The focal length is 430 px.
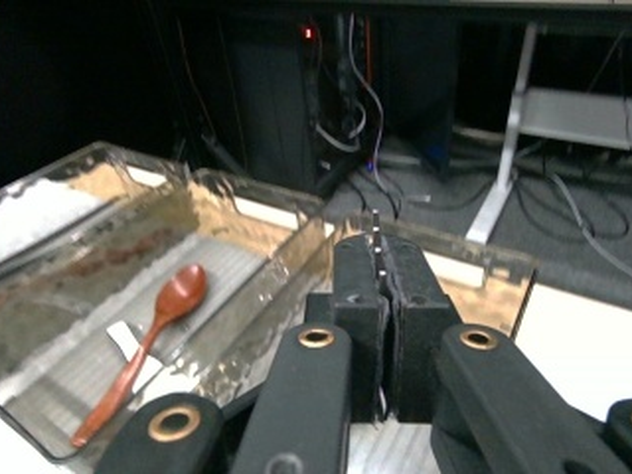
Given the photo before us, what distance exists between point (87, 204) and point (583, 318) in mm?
557

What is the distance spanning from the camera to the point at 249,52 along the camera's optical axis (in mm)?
1388

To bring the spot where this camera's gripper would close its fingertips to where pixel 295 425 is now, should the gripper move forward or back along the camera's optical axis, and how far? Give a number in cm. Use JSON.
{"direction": "back", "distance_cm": 6.2}

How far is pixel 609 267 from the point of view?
126.9 cm

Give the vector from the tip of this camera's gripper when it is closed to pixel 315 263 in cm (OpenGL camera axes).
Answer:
(-1.3, -1.4, -22.4)

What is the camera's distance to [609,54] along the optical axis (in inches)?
54.85

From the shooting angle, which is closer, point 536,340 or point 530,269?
point 530,269

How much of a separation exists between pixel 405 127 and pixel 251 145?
646 mm

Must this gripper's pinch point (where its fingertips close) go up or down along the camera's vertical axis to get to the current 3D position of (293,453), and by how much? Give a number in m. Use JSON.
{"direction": "down", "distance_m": 0.016}

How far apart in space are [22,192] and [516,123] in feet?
4.692

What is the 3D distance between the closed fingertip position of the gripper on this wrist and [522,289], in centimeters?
24.4

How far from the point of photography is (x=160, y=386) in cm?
26.2

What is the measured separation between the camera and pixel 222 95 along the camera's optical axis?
1518mm

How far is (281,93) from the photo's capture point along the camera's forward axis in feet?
4.666

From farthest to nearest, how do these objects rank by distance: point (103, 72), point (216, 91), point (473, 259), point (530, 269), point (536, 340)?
1. point (216, 91)
2. point (103, 72)
3. point (536, 340)
4. point (473, 259)
5. point (530, 269)

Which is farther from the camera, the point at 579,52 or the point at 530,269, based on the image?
the point at 579,52

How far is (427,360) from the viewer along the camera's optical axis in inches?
2.98

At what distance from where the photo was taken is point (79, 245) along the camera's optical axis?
381 millimetres

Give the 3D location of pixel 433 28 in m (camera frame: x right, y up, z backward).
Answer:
(0.371, 0.656, -1.335)

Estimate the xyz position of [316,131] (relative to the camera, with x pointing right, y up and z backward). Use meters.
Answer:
(0.005, 0.383, -1.559)

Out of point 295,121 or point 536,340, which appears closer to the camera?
point 536,340

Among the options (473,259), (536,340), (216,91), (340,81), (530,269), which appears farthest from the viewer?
(340,81)

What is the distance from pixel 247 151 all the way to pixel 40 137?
0.743 m

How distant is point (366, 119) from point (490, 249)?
5.086 feet

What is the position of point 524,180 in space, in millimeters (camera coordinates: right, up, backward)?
(821, 221, -1660)

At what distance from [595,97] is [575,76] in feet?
0.676

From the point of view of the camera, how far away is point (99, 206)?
0.555 meters
